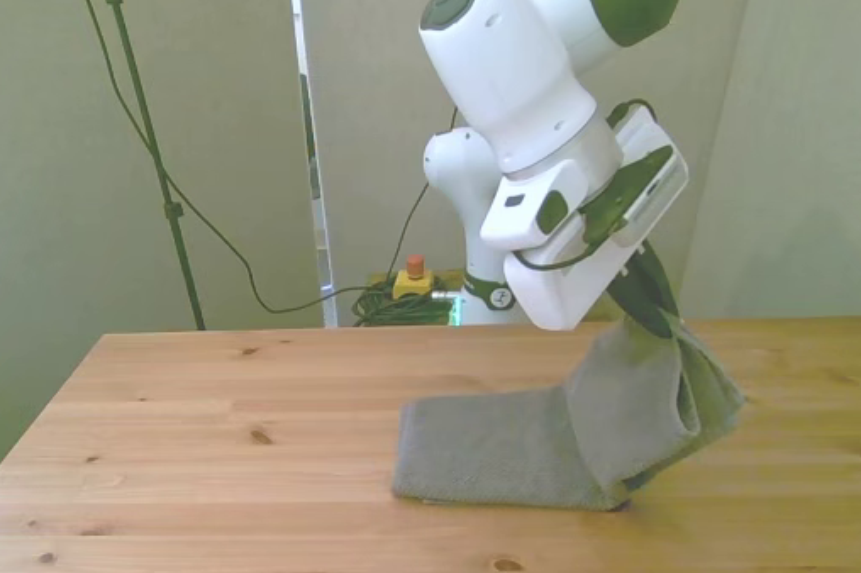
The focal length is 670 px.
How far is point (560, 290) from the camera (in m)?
0.53
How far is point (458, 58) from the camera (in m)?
0.47
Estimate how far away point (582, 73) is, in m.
0.55
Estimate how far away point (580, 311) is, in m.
0.54
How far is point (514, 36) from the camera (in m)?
0.46
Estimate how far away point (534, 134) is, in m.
0.49
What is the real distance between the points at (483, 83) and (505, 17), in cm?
4.3
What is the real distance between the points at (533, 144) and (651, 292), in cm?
18.9
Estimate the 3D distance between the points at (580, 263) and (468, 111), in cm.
14.7
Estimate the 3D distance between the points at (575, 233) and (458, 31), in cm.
17.3
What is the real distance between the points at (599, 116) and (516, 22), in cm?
9.5
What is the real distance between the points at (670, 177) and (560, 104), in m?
0.15
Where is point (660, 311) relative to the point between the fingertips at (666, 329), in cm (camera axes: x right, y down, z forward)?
-1.5, -1.5, -2.3
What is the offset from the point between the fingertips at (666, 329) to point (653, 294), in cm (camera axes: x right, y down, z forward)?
-2.1, -3.0, -2.3
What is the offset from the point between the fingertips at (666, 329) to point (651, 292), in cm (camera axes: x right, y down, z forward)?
-2.3, -3.2, -2.3
